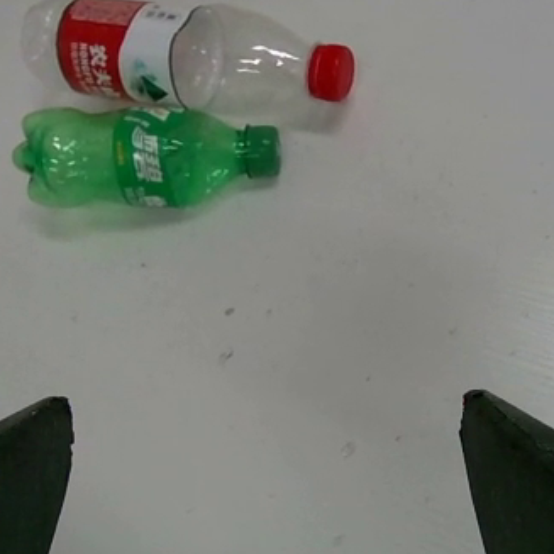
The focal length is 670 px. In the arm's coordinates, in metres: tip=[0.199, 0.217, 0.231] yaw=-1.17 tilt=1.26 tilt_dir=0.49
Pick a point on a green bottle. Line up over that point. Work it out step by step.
Green bottle: pixel (141, 156)
Where the gripper would land: (403, 504)
Gap right in the image ≈ -0.123 m
Gap up in the image ≈ 0.188 m
Image right, in the arm's axes = (cos(yaw), sin(yaw)) = (cos(-1.17), sin(-1.17)) = (0.390, -0.921)
Image up, in the arm's axes = (-sin(yaw), cos(yaw)) = (0.921, 0.390)
Move = gap right · image right + gap up · image up = -0.123 · (0.390, -0.921) + 0.188 · (0.921, 0.390) = (0.125, 0.187) m
Goal = tip + move = (0.199, 0.217) + (0.125, 0.187) = (0.324, 0.404) m
Length of the move = √(0.125² + 0.187²) = 0.225 m
Lined up before moving (within 0.02 m)? 0.225 ≥ 0.02, so no
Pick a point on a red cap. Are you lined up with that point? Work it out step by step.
Red cap: pixel (329, 61)
Where the gripper would land: (403, 504)
Gap right in the image ≈ -0.016 m
Gap up in the image ≈ 0.237 m
Image right, in the arm's axes = (cos(yaw), sin(yaw)) = (cos(-1.17), sin(-1.17)) = (0.390, -0.921)
Image up, in the arm's axes = (-sin(yaw), cos(yaw)) = (0.921, 0.390)
Move = gap right · image right + gap up · image up = -0.016 · (0.390, -0.921) + 0.237 · (0.921, 0.390) = (0.212, 0.107) m
Goal = tip + move = (0.199, 0.217) + (0.212, 0.107) = (0.411, 0.324) m
Length of the move = √(0.212² + 0.107²) = 0.237 m
Lined up (within 0.02 m)? 0.237 ≥ 0.02, so no
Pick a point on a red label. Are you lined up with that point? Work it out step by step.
Red label: pixel (92, 29)
Where the gripper would land: (403, 504)
Gap right in the image ≈ -0.156 m
Gap up in the image ≈ 0.279 m
Image right, in the arm's axes = (cos(yaw), sin(yaw)) = (cos(-1.17), sin(-1.17)) = (0.390, -0.921)
Image up, in the arm's axes = (-sin(yaw), cos(yaw)) = (0.921, 0.390)
Move = gap right · image right + gap up · image up = -0.156 · (0.390, -0.921) + 0.279 · (0.921, 0.390) = (0.196, 0.252) m
Goal = tip + move = (0.199, 0.217) + (0.196, 0.252) = (0.395, 0.469) m
Length of the move = √(0.196² + 0.252²) = 0.319 m
Lined up (within 0.02 m)? 0.319 ≥ 0.02, so no
